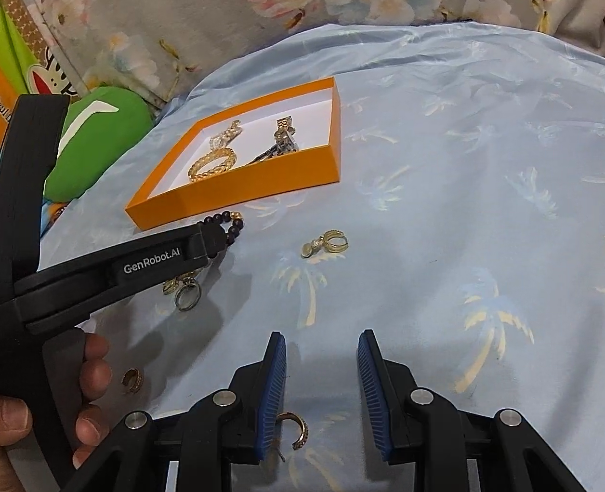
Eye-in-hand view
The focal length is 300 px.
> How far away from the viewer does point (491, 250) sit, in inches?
About 5.2 inches.
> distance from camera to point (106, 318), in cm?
About 20.0 centimeters.
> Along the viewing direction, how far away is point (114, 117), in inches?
About 22.1 inches.
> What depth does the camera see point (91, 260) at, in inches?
About 3.4 inches.
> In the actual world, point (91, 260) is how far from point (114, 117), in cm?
About 68.4 centimeters.
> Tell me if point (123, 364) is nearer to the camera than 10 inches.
Yep.
